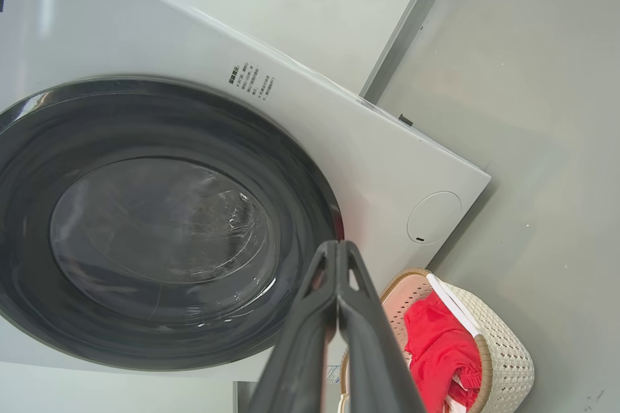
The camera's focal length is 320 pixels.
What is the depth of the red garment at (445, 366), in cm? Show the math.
Physical size ≈ 16.2 cm
Endpoints: (419, 300), (461, 404)
Size in the image = √((461 − 419)² + (404 − 300)²) = 112 px
Depth = focal length × physical size ÷ size in the image = 320 × 16.2 ÷ 112 = 46.3 cm
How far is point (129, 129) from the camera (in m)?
0.351
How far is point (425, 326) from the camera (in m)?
0.503
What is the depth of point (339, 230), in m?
0.491
